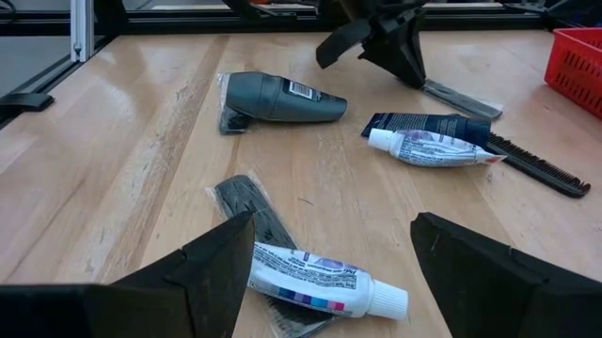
**Imagine the robot picked up the dark grey bottle @ (x=277, y=99) and placed it at the toothpaste tube @ (x=320, y=279). Would it have moved the object closer to the camera or farther from the camera?**
closer

**To line up with the dark grey bottle @ (x=277, y=99), should the gripper head left or head right?**
left

**Does the toothpaste tube @ (x=320, y=279) need to move down or up in the image so that it reaches the dark grey bottle @ (x=277, y=99)?**
up

